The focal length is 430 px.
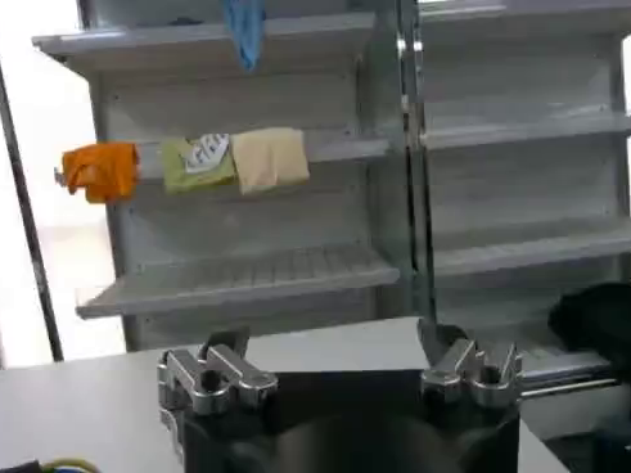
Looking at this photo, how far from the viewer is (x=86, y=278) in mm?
1736

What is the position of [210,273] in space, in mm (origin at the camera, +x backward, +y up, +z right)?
(-1380, -119, -339)

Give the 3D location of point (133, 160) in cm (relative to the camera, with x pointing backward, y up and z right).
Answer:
(-114.1, 20.2, -48.4)

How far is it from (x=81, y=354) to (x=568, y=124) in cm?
196.9

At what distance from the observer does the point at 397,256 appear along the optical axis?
1242 mm

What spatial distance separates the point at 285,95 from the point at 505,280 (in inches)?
41.77

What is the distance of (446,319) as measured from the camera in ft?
5.23

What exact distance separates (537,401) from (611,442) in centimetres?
21.6

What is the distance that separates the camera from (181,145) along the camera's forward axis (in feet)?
3.75

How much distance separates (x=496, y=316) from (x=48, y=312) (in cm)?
146.3

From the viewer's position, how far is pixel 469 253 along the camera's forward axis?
129.1 cm

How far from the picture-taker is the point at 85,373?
60.5 centimetres

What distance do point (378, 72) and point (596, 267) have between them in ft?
3.77

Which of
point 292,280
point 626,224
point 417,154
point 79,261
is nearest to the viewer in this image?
point 417,154

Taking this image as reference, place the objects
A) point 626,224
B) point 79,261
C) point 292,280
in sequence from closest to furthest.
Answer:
point 292,280
point 626,224
point 79,261

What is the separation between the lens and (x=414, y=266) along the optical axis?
111.3 centimetres

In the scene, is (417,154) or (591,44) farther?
(591,44)

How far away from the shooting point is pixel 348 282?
1.20 m

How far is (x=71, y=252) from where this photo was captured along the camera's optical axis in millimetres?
1724

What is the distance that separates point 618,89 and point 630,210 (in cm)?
45.6

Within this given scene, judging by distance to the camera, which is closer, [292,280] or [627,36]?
[292,280]

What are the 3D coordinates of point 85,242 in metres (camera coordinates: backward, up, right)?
(-1.714, -0.024, -0.918)
